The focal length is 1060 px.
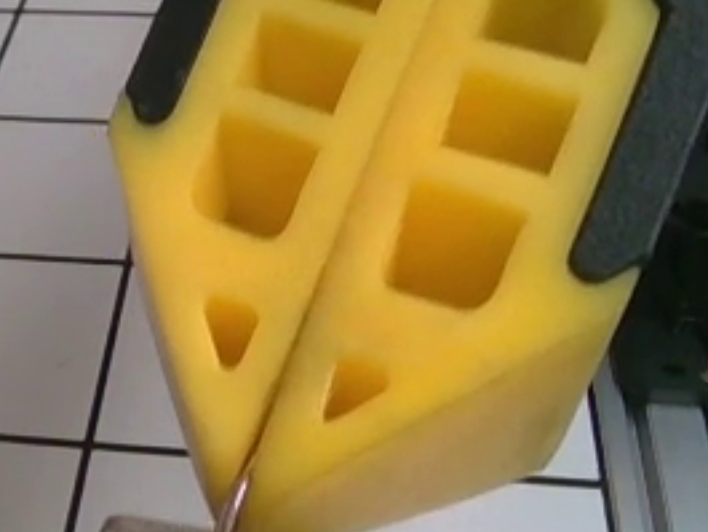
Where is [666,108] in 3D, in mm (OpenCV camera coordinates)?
(27, -14, 98)

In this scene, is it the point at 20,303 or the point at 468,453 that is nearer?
the point at 468,453

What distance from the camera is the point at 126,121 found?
101mm

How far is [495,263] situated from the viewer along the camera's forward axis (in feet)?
0.332

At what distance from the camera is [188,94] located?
101 millimetres

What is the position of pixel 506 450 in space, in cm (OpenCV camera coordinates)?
(1.5, 1.8, 10.8)

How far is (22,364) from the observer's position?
1.435ft

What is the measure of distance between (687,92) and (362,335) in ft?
0.116

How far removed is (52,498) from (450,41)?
0.338 meters

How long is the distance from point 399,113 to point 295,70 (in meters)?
0.013

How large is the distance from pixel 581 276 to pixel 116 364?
36.9 centimetres

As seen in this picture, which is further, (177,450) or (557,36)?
(177,450)

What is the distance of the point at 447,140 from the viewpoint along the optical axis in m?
0.102

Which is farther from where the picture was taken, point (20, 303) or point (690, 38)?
point (20, 303)

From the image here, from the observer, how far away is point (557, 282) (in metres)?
0.095

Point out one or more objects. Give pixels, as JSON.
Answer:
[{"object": "keyring", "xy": [233, 519]}]

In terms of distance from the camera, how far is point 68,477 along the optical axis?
0.403m

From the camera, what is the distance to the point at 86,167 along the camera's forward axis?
52.4cm
